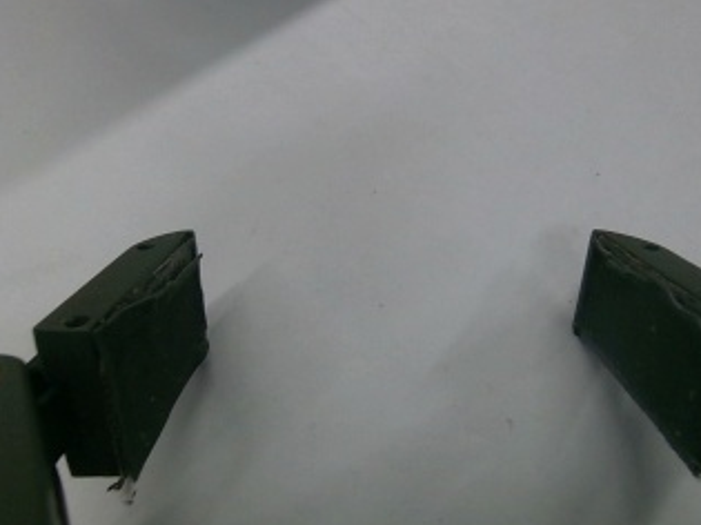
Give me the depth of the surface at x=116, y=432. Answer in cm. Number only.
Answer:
6.6
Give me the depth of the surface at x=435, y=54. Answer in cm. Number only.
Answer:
14.1
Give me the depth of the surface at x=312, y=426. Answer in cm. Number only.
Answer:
9.6
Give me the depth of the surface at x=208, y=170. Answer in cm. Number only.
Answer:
12.6
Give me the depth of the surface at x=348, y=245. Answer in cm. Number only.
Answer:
11.4
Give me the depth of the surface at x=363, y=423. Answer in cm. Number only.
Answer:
9.5
